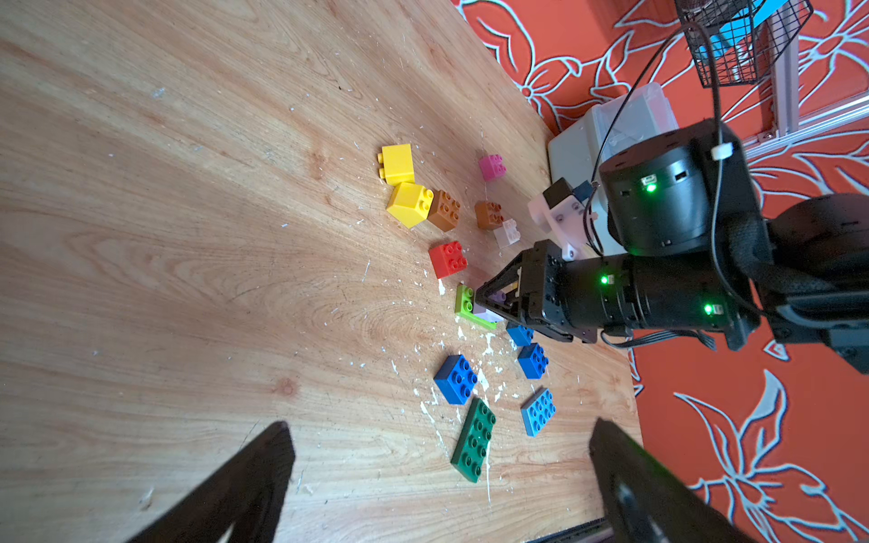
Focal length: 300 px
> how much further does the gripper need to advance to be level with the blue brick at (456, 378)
15.9 centimeters.
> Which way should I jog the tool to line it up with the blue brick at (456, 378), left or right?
Right.
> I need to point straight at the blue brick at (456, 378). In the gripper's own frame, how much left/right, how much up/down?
1.8 centimeters to the right; 14.4 centimeters down.
